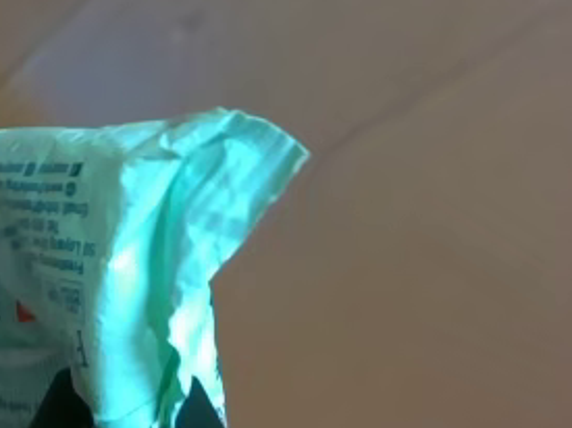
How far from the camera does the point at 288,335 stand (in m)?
0.435

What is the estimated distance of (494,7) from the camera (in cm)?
31.1

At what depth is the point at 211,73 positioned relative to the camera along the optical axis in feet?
1.113

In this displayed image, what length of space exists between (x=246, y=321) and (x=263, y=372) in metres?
0.046

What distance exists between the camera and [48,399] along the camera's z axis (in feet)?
0.267

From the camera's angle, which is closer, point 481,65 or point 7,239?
point 7,239

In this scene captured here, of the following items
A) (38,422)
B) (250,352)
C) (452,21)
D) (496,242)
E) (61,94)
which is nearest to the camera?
(38,422)

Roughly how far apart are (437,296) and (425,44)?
14.9cm

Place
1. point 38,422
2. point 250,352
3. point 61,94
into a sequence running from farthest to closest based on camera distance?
point 250,352 → point 61,94 → point 38,422

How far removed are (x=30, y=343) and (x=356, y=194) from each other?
289 millimetres

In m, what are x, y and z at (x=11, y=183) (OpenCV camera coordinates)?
(-0.035, -0.004, 0.082)

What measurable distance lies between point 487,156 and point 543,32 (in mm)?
65

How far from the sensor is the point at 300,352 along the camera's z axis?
0.442 m

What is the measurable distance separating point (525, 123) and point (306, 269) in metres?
0.139

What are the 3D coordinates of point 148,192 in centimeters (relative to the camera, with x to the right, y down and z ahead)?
(-1.6, -0.3, 7.8)

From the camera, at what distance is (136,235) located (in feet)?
0.253

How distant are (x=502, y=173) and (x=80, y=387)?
309 millimetres

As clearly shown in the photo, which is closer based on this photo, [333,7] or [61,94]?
[333,7]

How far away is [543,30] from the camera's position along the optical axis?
1.036 ft

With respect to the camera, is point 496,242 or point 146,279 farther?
point 496,242

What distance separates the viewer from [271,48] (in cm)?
33.0

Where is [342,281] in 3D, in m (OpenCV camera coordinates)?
(0.030, 0.038, 0.406)

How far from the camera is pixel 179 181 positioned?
81 mm
